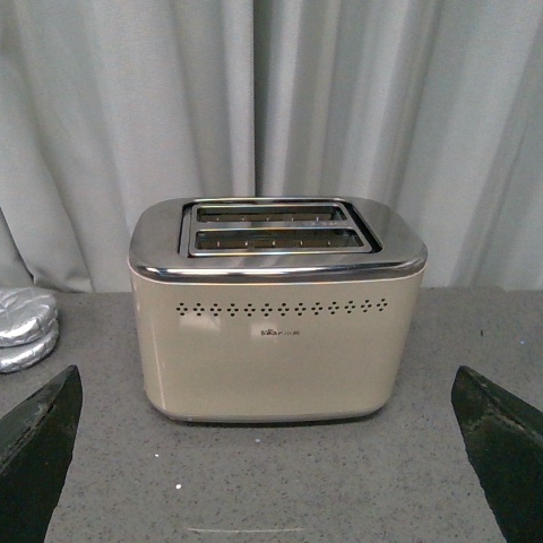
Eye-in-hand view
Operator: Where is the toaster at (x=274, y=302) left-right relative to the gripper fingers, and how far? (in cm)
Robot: 3.2cm to the right.
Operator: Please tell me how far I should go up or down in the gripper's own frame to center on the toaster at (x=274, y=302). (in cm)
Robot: 12.3cm down.
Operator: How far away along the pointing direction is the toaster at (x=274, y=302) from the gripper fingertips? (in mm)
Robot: About 217mm.
